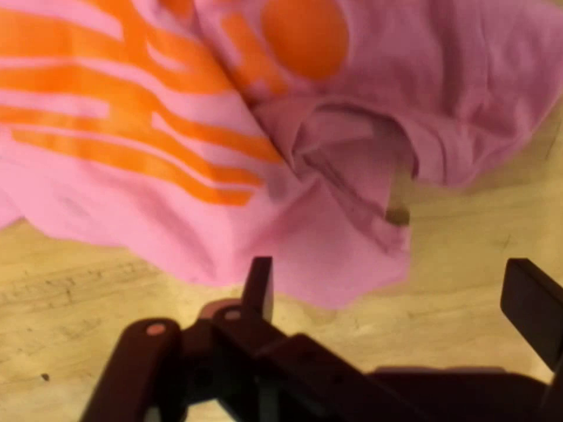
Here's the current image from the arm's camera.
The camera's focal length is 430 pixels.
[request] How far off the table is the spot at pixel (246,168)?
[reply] 1.6 cm
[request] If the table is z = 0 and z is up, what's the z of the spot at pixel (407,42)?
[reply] 0.0 cm
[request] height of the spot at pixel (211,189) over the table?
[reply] 1.6 cm
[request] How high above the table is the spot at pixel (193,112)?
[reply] 1.5 cm
